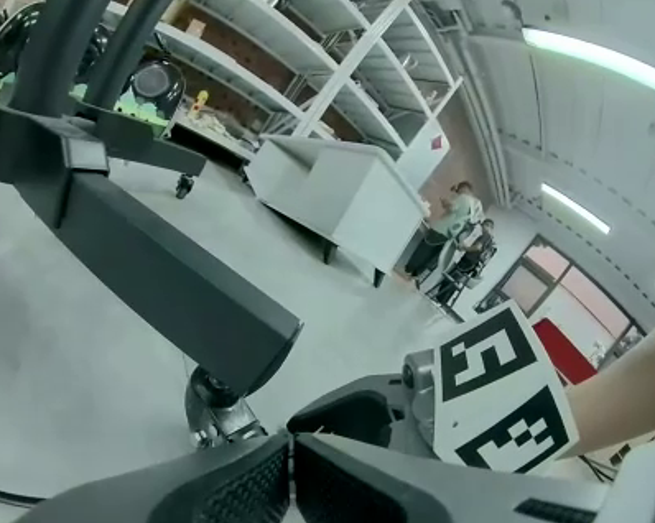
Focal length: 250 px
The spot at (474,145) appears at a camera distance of 4.032 metres.
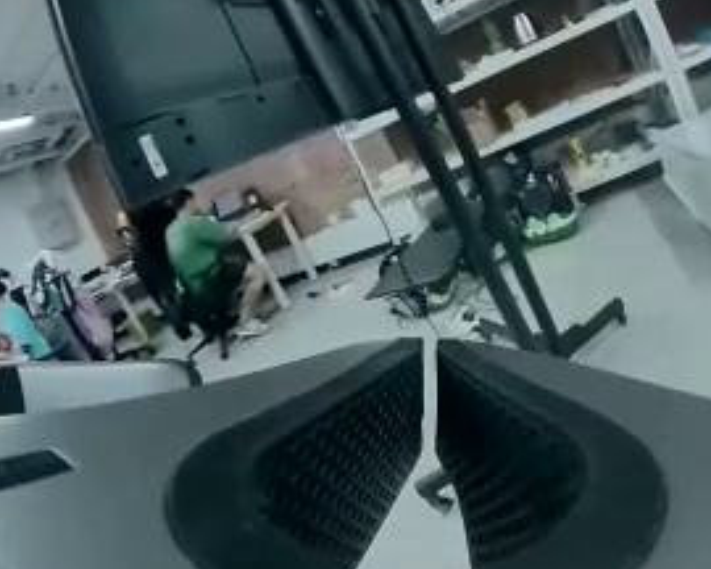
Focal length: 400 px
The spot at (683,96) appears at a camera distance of 1.540 metres.
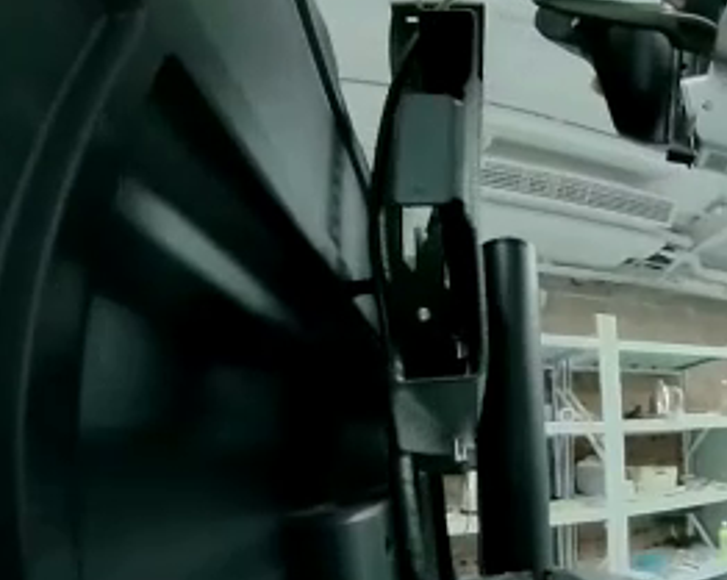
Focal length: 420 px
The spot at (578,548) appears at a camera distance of 1.952 metres.
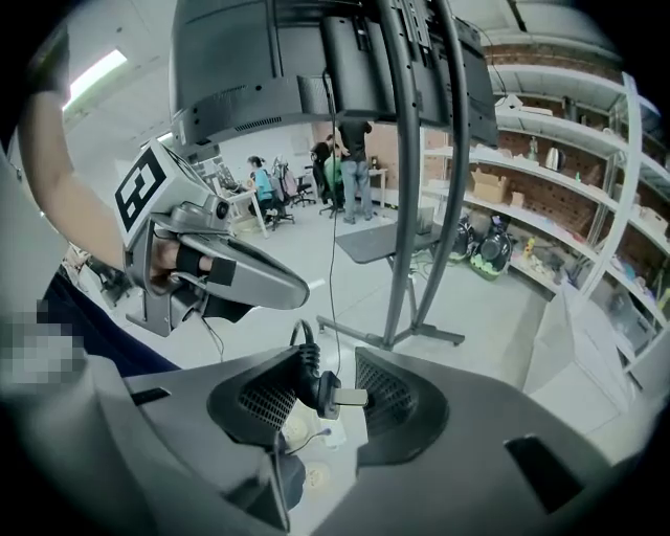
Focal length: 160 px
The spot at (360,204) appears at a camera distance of 3.065 metres.
